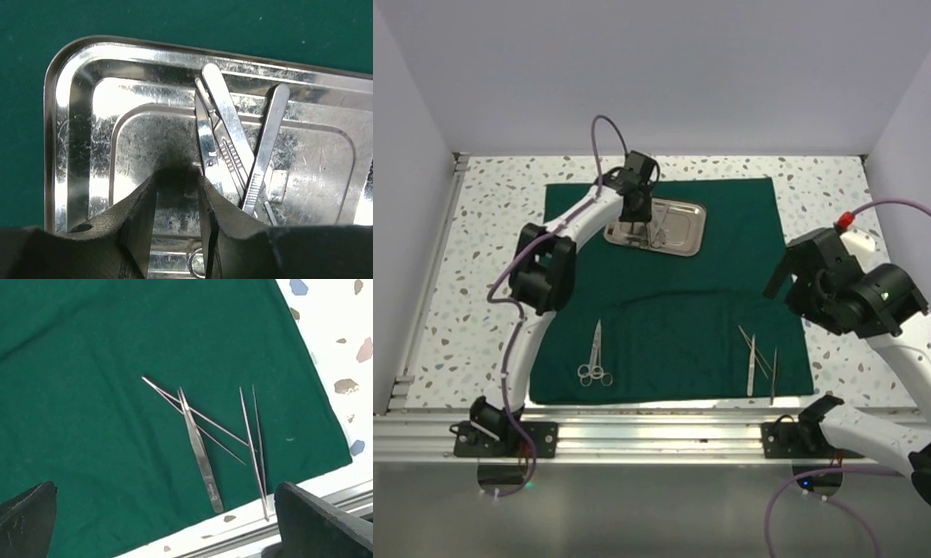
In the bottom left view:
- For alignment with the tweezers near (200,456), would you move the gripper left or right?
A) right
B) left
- A
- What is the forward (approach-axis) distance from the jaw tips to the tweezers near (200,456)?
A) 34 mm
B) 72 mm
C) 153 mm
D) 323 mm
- C
